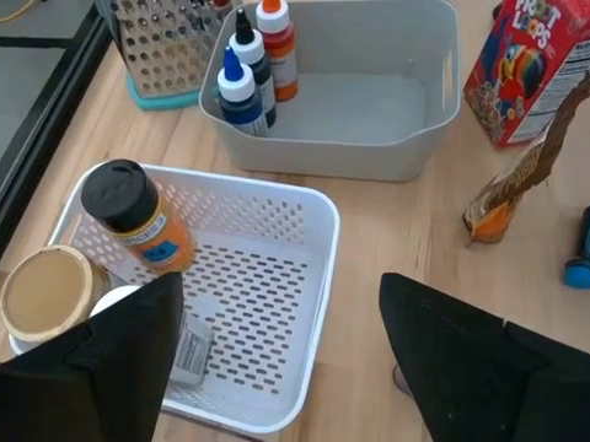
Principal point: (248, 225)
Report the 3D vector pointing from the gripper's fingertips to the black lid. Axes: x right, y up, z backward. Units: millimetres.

-82, 23, -148

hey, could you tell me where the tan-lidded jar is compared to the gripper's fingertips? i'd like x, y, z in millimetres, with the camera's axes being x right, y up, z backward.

-127, -20, -119

